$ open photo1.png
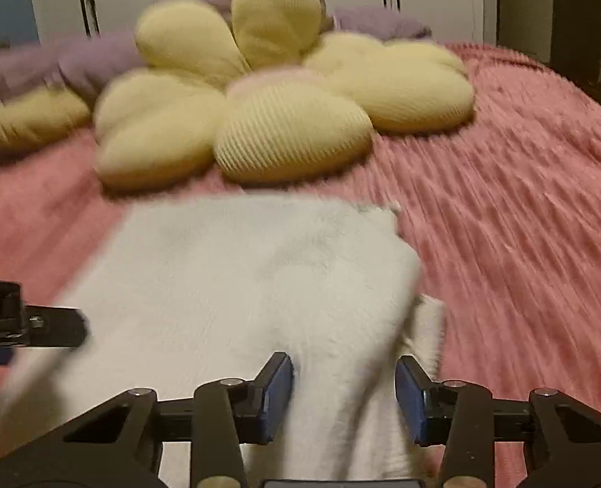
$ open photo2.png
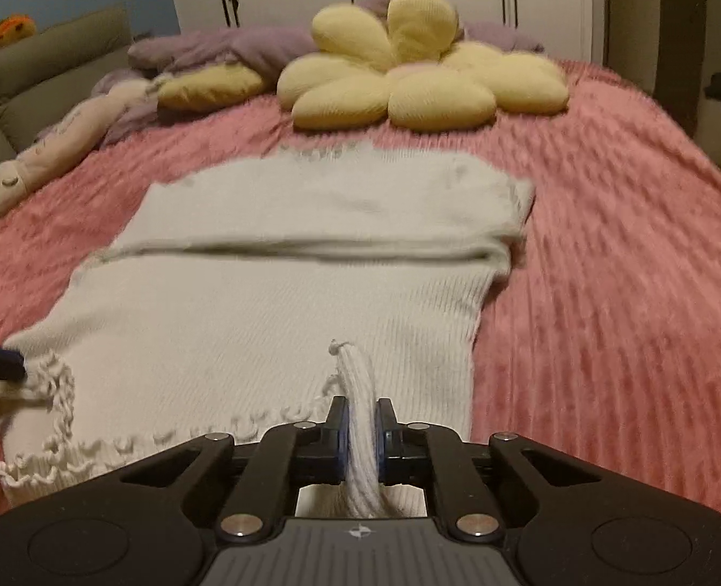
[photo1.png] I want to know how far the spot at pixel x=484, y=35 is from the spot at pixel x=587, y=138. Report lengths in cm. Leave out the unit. 189.3
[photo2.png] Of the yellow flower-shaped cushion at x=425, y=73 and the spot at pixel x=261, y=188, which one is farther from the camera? yellow flower-shaped cushion at x=425, y=73
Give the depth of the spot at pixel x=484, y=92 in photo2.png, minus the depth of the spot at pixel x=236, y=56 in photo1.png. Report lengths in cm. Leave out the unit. -10.3
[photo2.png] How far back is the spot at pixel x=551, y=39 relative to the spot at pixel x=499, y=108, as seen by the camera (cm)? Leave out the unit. 118.0
